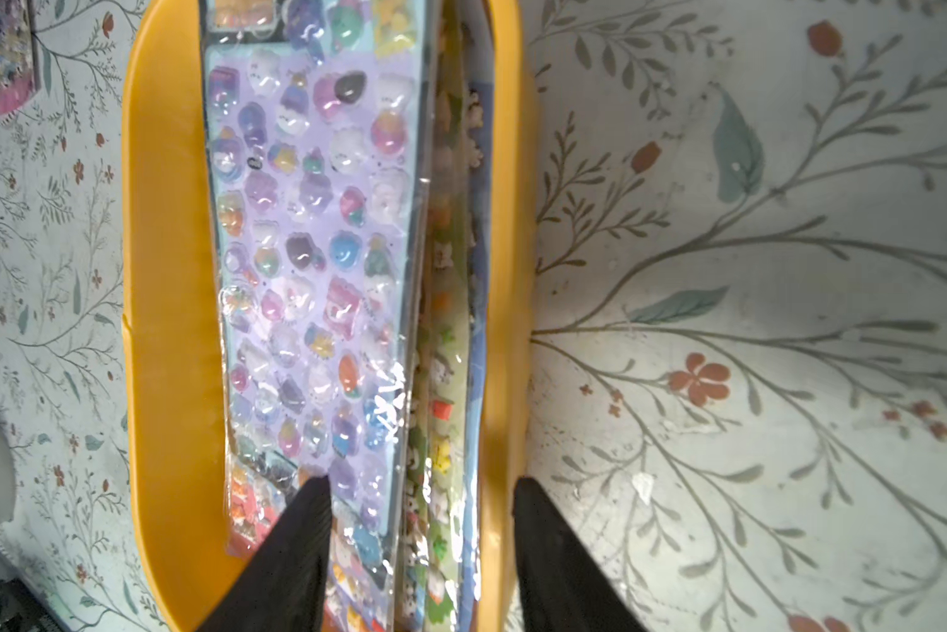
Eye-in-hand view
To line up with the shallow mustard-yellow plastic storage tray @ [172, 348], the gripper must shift left.
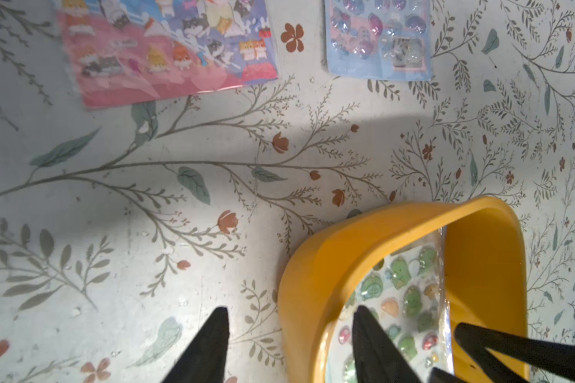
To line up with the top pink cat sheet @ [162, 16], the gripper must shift left.
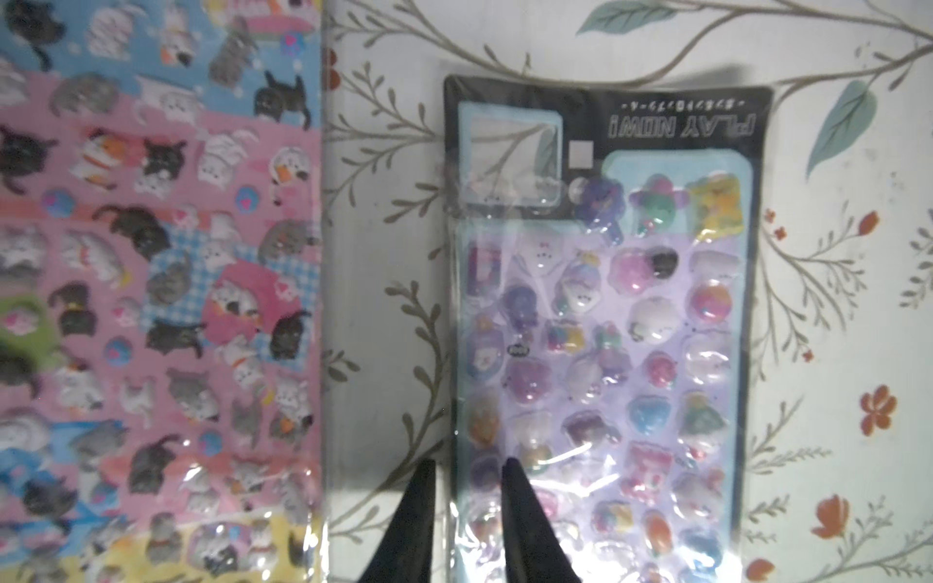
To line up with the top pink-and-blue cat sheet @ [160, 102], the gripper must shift left.
